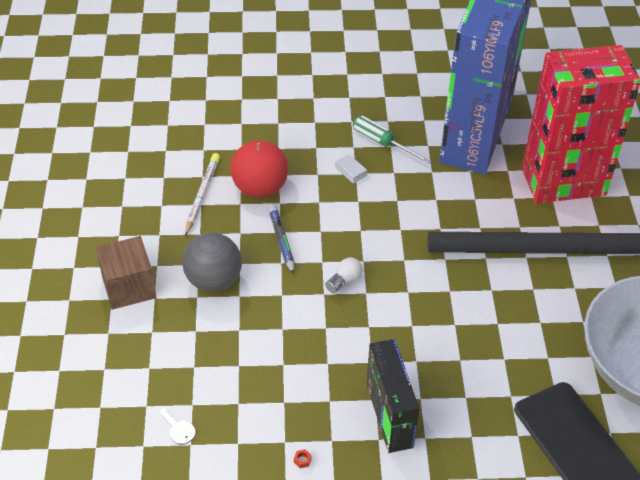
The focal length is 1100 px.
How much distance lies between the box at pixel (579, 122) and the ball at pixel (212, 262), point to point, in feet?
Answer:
1.5
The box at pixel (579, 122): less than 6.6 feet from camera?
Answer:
yes
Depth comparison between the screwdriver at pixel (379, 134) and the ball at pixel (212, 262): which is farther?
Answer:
screwdriver
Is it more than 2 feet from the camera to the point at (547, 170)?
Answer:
yes
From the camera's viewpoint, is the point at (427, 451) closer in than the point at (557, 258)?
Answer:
yes
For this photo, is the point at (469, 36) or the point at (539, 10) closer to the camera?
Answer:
point at (469, 36)
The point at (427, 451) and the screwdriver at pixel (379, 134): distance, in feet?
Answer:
1.5
